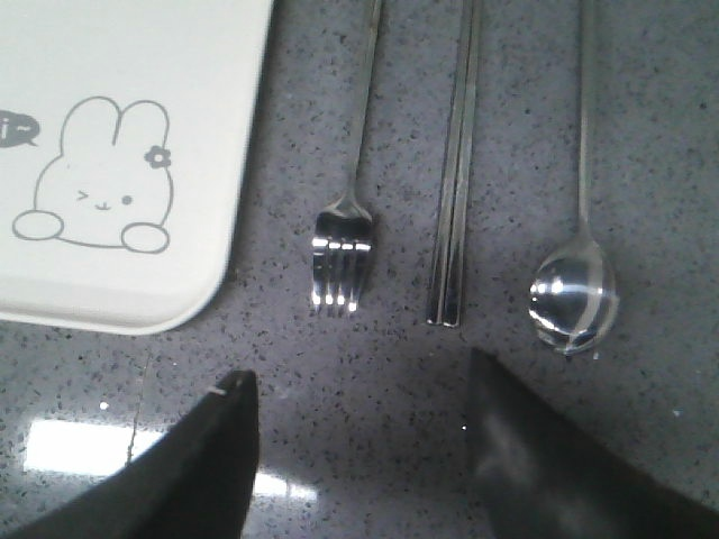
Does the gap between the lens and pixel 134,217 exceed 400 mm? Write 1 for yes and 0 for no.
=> 0
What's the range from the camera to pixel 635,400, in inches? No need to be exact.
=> That's 9 in.
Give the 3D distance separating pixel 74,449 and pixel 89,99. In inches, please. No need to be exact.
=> 6 in or so.
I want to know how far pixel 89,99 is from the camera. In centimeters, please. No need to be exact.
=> Maybe 26 cm.
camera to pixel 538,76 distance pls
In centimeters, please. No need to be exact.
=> Roughly 26 cm.
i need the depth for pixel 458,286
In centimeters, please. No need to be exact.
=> About 24 cm from the camera.
